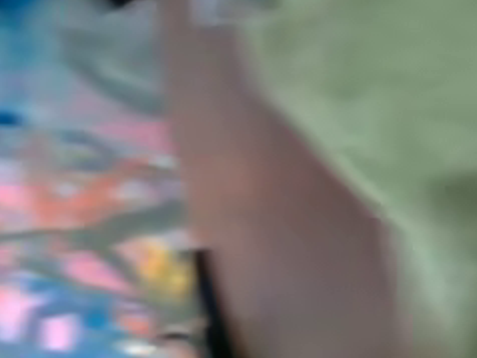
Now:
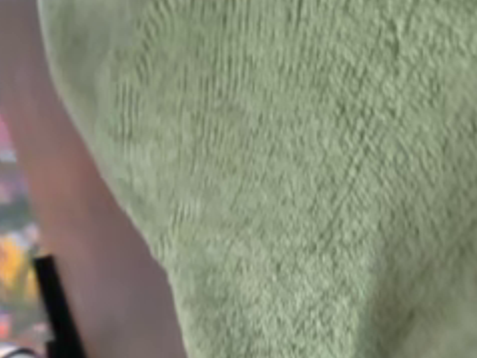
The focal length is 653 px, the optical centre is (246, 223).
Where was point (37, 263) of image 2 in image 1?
[193, 256]
